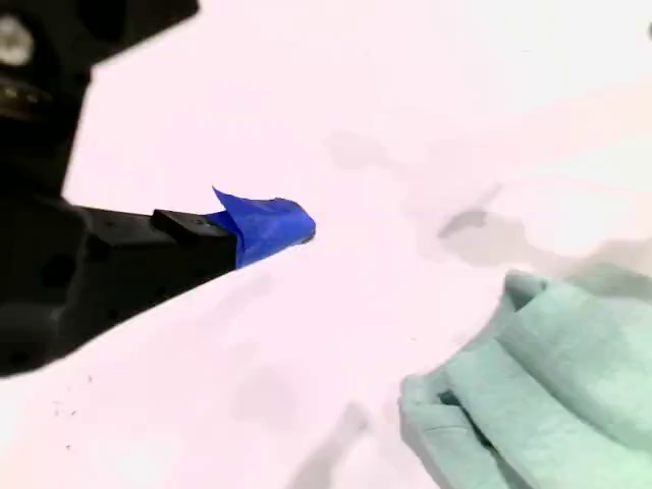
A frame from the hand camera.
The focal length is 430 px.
Input: I want to know how far the spot at (179, 472) is from the camera.
Output: That's 19.8 centimeters.
Input: Give the depth of the spot at (4, 439) relative to the camera.
Output: It's roughly 24.6 centimeters from the lens.
Input: Estimate how far the spot at (179, 472) lies from the spot at (4, 439) in the physical scene.
Output: Around 12.3 centimeters, point to point.
